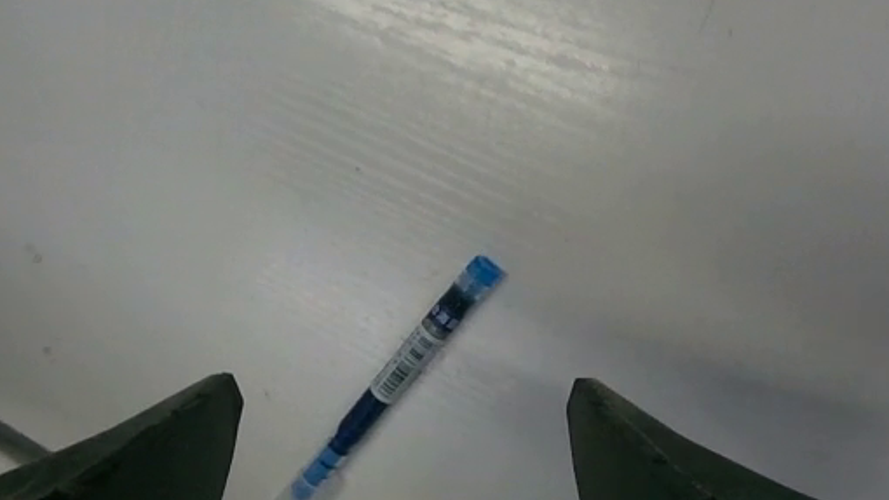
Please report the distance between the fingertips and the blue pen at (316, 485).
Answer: 113 mm
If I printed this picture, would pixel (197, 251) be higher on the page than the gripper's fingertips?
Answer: yes
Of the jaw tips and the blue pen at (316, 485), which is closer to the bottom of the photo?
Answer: the blue pen at (316, 485)
